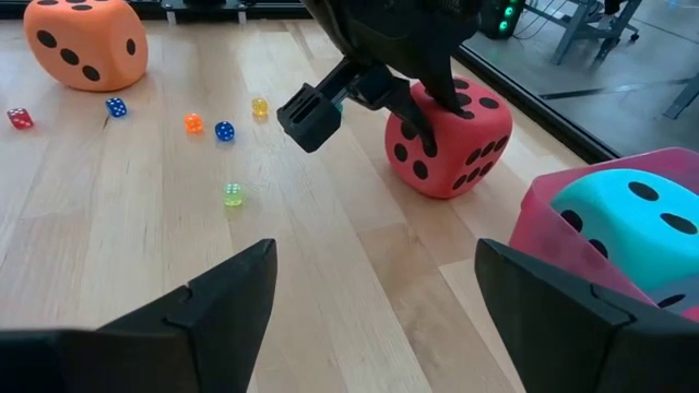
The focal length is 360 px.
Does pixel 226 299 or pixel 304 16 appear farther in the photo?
pixel 304 16

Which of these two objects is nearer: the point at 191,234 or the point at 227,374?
the point at 227,374

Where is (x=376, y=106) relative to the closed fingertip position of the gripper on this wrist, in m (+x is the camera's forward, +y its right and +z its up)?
(0.131, 0.008, 0.079)

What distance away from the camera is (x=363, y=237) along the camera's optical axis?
0.276 meters

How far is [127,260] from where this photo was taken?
0.237 metres

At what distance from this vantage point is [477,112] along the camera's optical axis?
0.274 metres

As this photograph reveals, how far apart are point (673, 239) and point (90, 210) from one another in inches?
14.77

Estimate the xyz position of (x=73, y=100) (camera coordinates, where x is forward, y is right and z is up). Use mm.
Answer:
(368, -286, 99)

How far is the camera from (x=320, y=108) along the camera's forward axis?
229mm

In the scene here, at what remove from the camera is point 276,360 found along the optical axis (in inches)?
7.91

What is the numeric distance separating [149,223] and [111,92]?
8.49 inches

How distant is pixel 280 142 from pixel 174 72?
19.3 centimetres

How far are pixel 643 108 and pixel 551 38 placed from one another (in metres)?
1.174

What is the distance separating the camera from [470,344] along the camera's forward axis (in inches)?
8.68

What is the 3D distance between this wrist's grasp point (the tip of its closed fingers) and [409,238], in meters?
0.176

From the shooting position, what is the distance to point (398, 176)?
0.335 m

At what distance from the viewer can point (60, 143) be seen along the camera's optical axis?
317 millimetres

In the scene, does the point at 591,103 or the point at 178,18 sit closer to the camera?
the point at 178,18

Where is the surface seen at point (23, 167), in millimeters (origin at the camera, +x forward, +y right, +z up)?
(290, -267, 23)

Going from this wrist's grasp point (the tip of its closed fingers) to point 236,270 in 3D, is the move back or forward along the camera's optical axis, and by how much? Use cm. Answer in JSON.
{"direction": "back", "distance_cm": 2.8}

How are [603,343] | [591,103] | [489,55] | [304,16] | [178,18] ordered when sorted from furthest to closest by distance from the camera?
[489,55], [591,103], [304,16], [178,18], [603,343]

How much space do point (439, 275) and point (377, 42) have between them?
164 millimetres

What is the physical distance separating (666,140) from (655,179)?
257.8 centimetres

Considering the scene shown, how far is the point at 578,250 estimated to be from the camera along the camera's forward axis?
8.50 inches

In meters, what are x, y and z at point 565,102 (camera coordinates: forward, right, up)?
(2.352, 1.444, 0.622)

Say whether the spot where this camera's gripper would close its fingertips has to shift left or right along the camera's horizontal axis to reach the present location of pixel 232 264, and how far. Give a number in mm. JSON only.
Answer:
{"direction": "left", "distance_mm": 38}

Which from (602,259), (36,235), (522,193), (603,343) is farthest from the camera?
(522,193)
